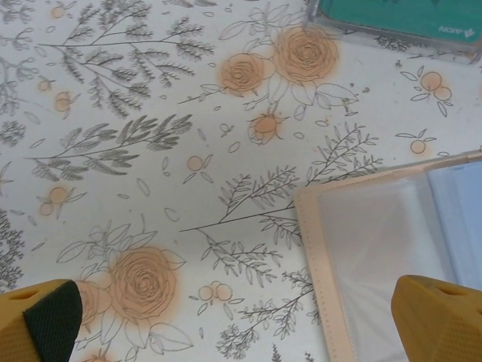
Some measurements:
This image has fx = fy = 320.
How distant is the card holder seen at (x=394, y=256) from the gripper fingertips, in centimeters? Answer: It measures 12.3 centimeters.
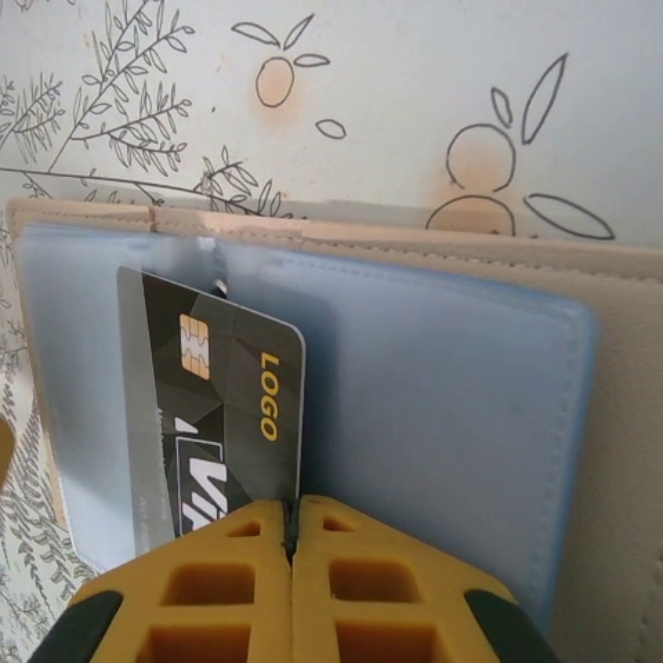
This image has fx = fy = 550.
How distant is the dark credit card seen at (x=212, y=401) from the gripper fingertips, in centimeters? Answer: It measures 2.6 centimeters.
